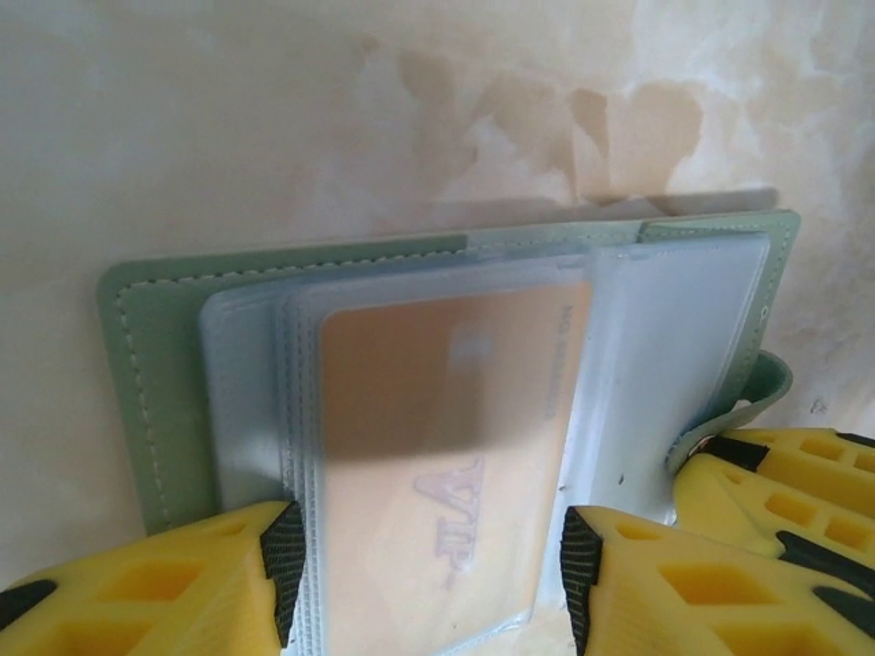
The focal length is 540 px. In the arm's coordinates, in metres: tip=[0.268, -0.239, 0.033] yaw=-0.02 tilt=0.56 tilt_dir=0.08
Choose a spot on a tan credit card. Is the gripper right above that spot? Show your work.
Tan credit card: at (447, 392)
Spot straight below the gripper: (402, 493)
Error right in the picture ≈ 0.010 m
Error up in the picture ≈ 0.018 m
Picture right, in the arm's axes = (cos(yaw), sin(yaw)) = (cos(-0.02), sin(-0.02)) = (1.000, -0.020)
Picture up, in the arm's axes = (-sin(yaw), cos(yaw)) = (0.020, 1.000)
Move = error right × picture right + error up × picture up = 0.010 × (1.000, -0.020) + 0.018 × (0.020, 1.000) = (0.010, 0.018) m
New position = tip + move = (0.268, -0.239) + (0.010, 0.018) = (0.278, -0.221) m
Length of the move = √(0.010² + 0.018²) = 0.021 m
Lined up (within 0.02 m)? 0.021 ≥ 0.02, so no
